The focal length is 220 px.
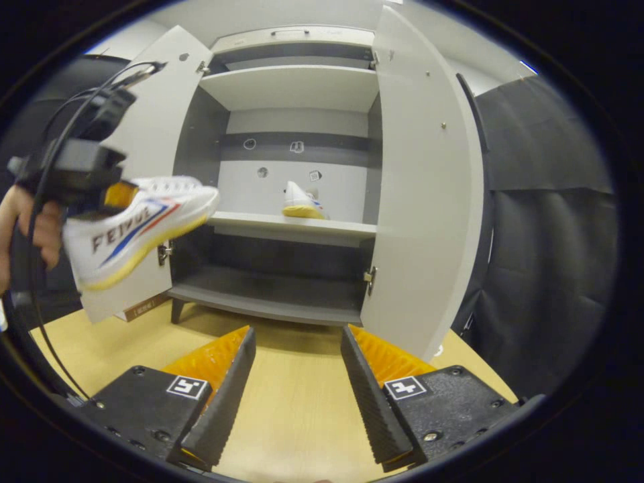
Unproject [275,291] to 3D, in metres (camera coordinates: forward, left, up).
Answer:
(0.506, 0.113, -0.140)

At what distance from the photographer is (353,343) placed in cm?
12.0

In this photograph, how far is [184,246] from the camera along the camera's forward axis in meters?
0.49

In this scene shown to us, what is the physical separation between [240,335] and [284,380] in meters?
0.31

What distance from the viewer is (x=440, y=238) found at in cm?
18.2

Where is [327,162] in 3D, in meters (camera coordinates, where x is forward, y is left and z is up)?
(0.646, -0.022, 0.288)

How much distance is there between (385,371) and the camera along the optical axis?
8.7cm

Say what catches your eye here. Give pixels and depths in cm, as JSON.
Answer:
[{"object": "bottom shelf", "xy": [267, 302], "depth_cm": 43.9}]

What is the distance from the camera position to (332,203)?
668 mm

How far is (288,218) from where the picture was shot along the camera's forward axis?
15.71 inches

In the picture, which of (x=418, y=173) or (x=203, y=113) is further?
(x=203, y=113)

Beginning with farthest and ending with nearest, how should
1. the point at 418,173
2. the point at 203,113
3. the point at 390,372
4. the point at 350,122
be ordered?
the point at 350,122 > the point at 203,113 > the point at 418,173 > the point at 390,372

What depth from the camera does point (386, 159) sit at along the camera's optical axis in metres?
0.35

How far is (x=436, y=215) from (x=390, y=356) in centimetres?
15.5

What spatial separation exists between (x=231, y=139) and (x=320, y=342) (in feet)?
2.59

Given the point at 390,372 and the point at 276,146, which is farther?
the point at 276,146

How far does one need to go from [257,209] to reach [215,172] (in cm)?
21.6

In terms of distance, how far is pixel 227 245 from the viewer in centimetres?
66.7
